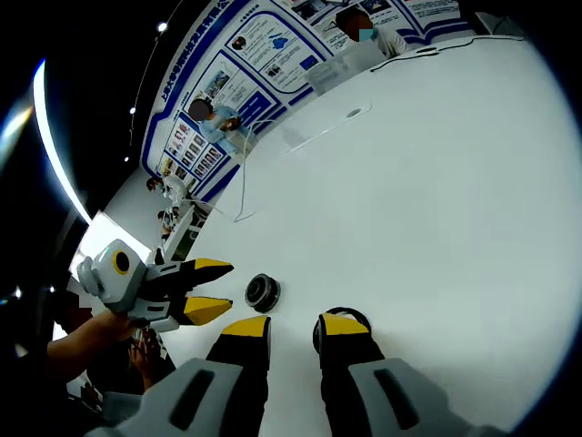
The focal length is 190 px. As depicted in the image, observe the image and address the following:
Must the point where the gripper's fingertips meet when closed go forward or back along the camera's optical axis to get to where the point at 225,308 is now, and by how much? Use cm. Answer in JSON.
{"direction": "forward", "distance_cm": 4.2}

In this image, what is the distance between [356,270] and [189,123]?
3.171m

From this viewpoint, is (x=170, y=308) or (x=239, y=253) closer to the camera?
(x=170, y=308)

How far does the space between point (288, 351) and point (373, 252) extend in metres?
0.116

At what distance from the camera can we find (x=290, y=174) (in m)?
0.398

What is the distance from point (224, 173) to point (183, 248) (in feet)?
5.085

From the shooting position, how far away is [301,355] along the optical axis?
0.449ft

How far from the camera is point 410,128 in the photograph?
210 mm

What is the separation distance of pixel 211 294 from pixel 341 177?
0.997 feet

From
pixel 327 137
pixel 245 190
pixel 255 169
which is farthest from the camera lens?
pixel 255 169

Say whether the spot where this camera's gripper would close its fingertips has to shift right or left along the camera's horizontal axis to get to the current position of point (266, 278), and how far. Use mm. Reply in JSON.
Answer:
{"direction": "left", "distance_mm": 35}

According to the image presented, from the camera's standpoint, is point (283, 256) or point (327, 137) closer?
point (283, 256)

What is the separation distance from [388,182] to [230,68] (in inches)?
95.36

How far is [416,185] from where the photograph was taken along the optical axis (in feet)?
0.517

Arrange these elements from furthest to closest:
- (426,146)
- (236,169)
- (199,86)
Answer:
1. (236,169)
2. (199,86)
3. (426,146)

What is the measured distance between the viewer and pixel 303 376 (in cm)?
12.1

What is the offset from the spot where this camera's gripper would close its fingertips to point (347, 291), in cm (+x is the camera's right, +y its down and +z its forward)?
(4.0, -0.7, 2.4)

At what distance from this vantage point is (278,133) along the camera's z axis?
85.0cm

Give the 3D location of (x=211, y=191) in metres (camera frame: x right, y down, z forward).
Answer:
(-1.707, -0.693, 3.644)

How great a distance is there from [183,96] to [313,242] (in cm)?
298.3

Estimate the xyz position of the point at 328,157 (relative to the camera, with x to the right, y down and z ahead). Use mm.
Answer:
(60, -122, 326)

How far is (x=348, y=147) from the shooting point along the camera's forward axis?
0.296 m

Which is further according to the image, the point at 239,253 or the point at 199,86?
the point at 199,86

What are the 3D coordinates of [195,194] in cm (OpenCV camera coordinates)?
(-217.4, -68.4, 380.6)

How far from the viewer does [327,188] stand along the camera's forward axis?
0.265 meters

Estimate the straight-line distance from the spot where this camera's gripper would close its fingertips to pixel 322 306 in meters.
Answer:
0.039

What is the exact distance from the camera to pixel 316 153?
37.4cm
